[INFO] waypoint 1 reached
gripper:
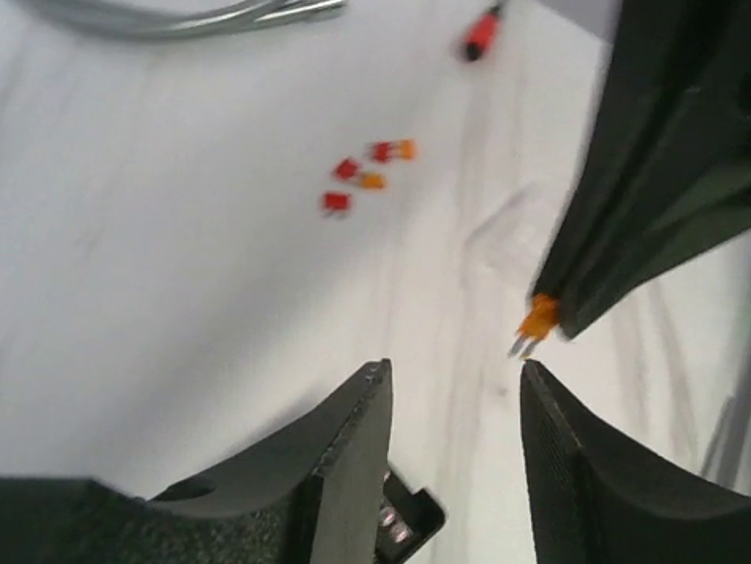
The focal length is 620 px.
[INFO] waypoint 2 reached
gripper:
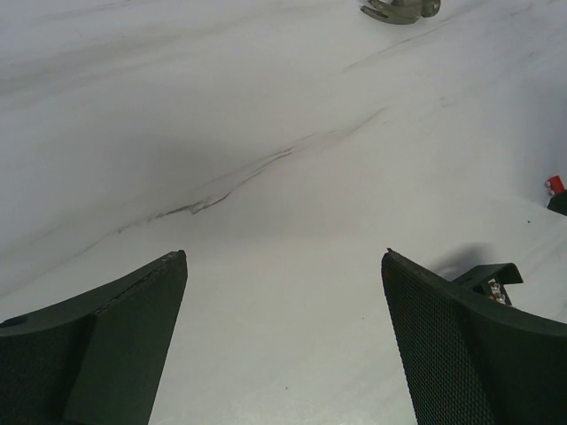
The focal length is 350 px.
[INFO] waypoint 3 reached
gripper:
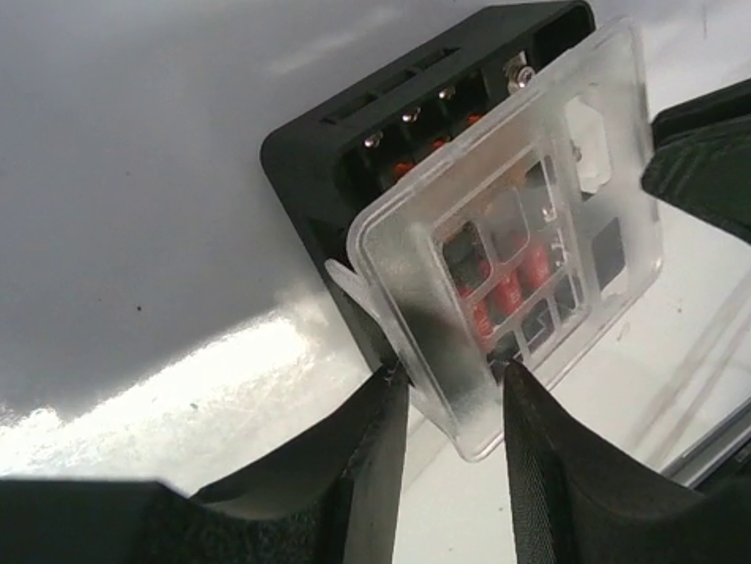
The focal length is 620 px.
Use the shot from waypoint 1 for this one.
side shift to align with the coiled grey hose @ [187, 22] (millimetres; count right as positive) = -193
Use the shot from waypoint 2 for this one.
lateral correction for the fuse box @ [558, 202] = right
